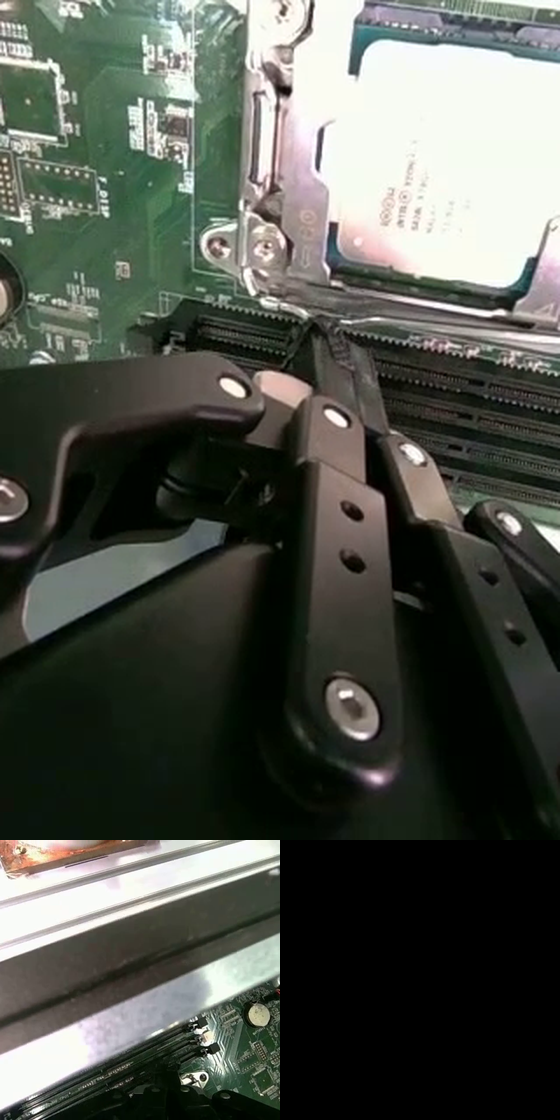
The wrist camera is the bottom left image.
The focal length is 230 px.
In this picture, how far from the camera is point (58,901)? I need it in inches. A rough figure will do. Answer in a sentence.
The distance from the camera to point (58,901) is 9 in.

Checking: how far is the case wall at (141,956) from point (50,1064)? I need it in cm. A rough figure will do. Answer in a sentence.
The distance from the case wall at (141,956) to point (50,1064) is 2 cm.

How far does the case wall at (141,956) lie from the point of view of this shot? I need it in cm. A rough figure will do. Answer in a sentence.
The case wall at (141,956) has a depth from the camera of 4 cm.

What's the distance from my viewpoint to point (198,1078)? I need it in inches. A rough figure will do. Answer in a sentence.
The distance between the lens and point (198,1078) is 7 in.

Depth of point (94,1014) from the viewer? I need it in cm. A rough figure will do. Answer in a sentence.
Point (94,1014) appears at a camera distance of 3 cm.

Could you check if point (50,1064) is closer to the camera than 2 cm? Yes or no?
no

